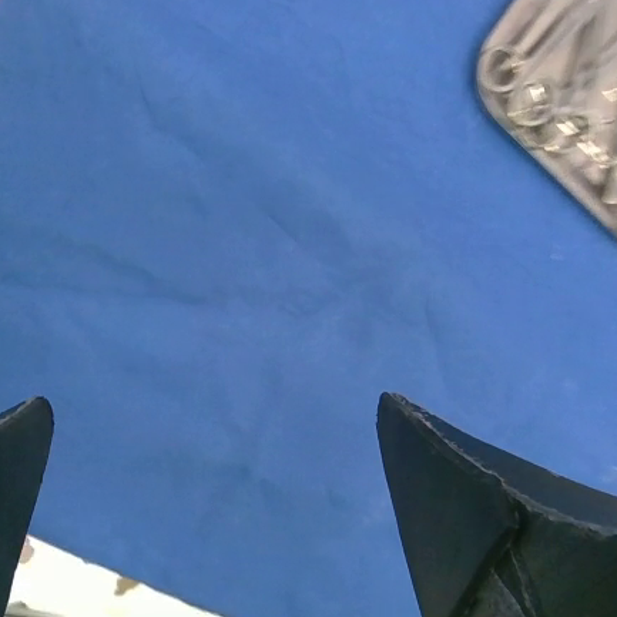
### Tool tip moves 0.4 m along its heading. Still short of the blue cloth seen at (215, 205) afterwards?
No

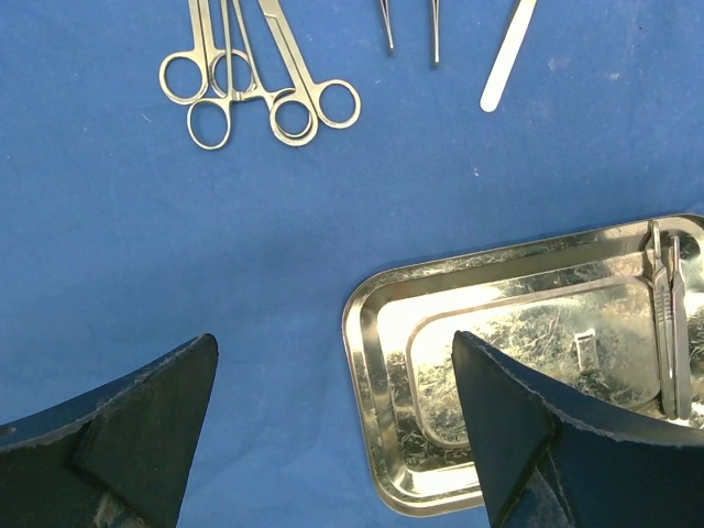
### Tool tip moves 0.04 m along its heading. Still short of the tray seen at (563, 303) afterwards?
Yes

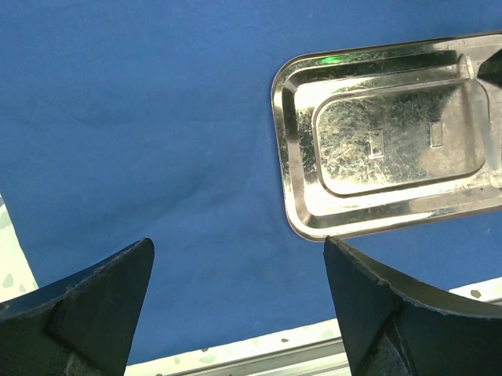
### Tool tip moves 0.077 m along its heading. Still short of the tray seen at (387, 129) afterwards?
Yes

